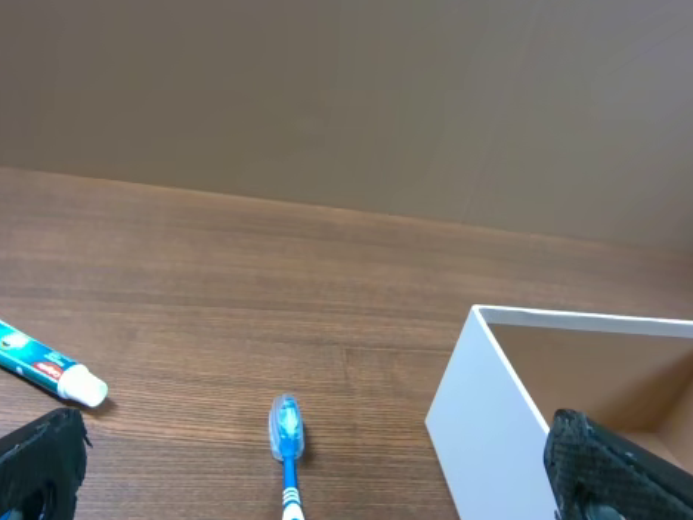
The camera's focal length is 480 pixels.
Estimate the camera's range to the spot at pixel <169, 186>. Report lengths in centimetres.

58.9 cm

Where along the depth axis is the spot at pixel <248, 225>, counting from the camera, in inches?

21.3 in

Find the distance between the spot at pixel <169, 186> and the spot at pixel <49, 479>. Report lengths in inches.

21.8 in

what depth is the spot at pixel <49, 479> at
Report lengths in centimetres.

8.0 cm

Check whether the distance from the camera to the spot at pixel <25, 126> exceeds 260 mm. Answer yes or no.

yes

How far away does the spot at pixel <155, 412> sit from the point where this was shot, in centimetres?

29.6 cm

